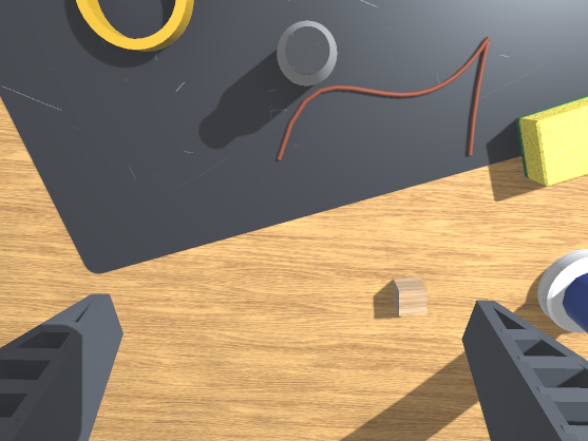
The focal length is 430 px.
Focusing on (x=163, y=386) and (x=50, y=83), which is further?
(x=163, y=386)

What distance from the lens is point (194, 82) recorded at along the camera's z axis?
39.9 centimetres

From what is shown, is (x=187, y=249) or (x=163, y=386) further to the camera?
(x=163, y=386)

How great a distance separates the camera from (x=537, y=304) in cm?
46.4

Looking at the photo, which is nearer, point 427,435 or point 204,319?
point 204,319

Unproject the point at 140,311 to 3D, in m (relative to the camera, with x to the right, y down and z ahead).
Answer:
(-0.170, 0.102, 0.474)

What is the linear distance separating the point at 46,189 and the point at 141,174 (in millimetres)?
98

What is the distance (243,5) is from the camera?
379 mm

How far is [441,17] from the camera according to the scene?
1.241ft

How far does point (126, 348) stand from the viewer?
489 mm

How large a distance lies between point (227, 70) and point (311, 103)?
0.272 feet

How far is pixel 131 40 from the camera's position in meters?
0.366

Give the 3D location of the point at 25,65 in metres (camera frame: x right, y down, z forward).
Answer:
(-0.245, -0.141, 0.397)

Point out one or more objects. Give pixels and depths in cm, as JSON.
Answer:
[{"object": "sponge", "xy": [580, 136], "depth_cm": 36.8}, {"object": "bottle", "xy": [306, 53], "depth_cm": 29.0}, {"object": "block", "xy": [410, 296], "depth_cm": 43.2}]

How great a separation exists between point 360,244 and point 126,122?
0.852 feet

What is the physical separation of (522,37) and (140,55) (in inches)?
13.45

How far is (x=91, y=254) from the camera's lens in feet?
1.486

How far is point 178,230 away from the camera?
44.3 cm
